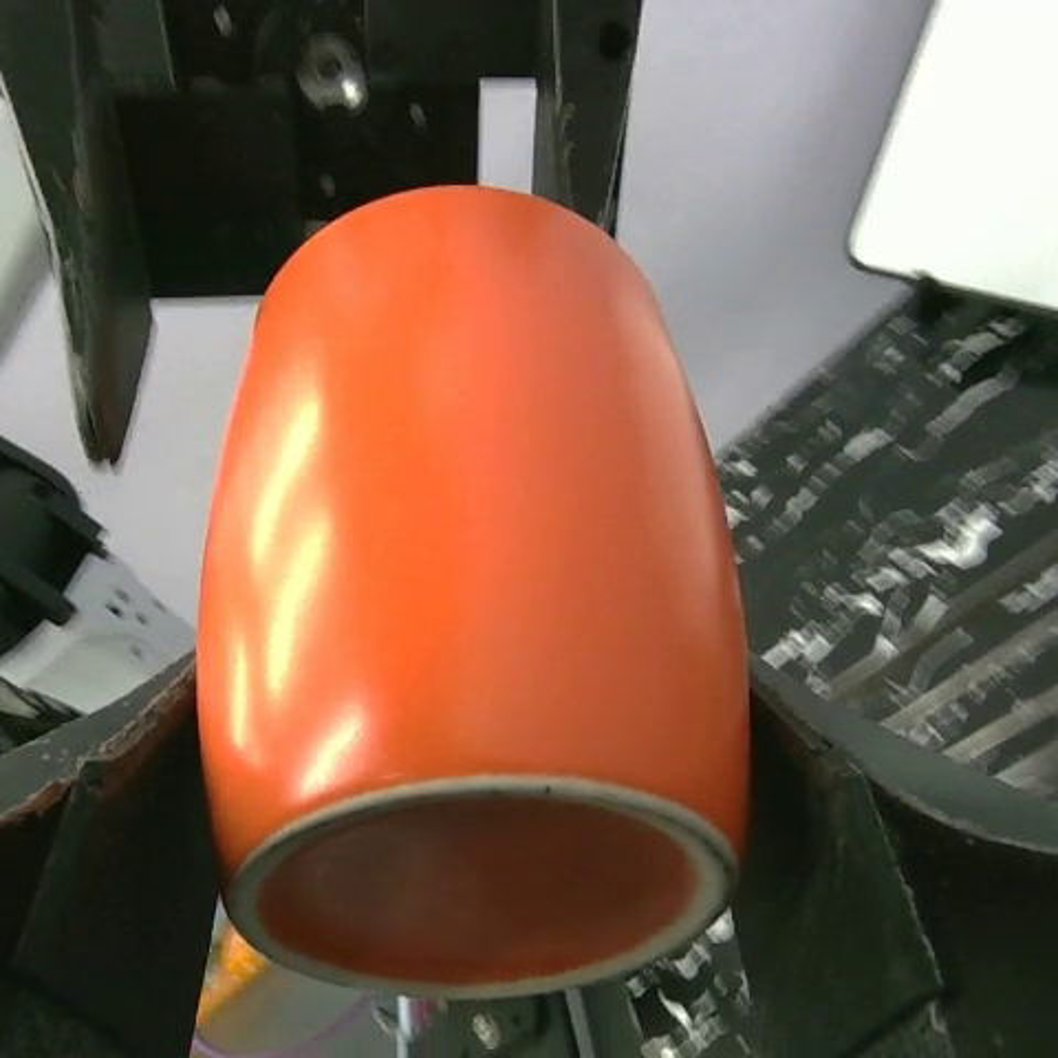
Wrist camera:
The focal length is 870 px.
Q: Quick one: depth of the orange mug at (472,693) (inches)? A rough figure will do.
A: Somewhere near 3 in.
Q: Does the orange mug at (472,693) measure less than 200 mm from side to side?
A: Yes
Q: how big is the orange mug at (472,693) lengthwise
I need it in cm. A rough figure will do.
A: Around 12 cm long.
